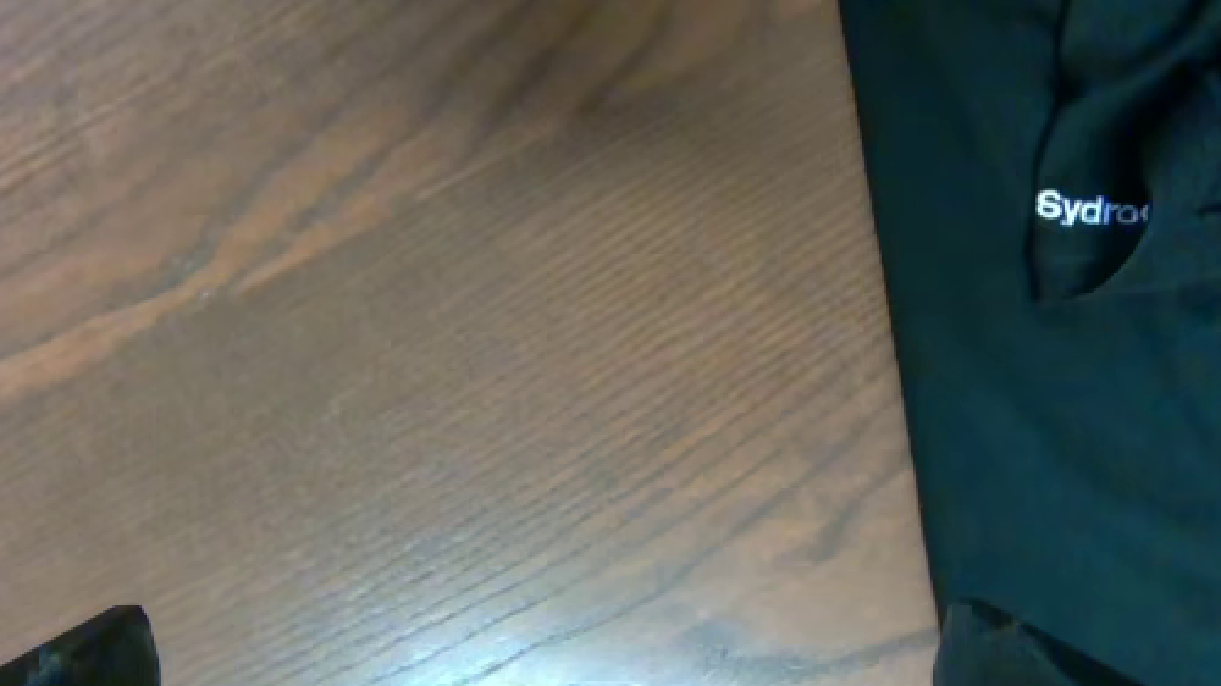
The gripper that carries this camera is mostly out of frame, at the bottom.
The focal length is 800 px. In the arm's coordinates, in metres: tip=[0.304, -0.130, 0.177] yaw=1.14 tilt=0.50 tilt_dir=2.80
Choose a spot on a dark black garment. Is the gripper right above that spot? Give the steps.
Dark black garment: pixel (1092, 74)
Going straight down, the gripper lands at: (570, 513)
Gap right in the image ≈ 0.173 m
Gap up in the image ≈ 0.146 m
Image right, in the arm's axes = (cos(yaw), sin(yaw)) = (cos(1.14), sin(1.14)) = (0.418, 0.909)
Image up, in the arm's axes = (-sin(yaw), cos(yaw)) = (-0.909, 0.418)
Move = gap right · image right + gap up · image up = 0.173 · (0.418, 0.909) + 0.146 · (-0.909, 0.418) = (-0.060, 0.218) m
Target = tip + move = (0.304, -0.130) + (-0.060, 0.218) = (0.244, 0.088) m
Length of the move = √((-0.060)² + 0.218²) = 0.226 m
Lined up (within 0.02 m)? 0.226 ≥ 0.02, so no
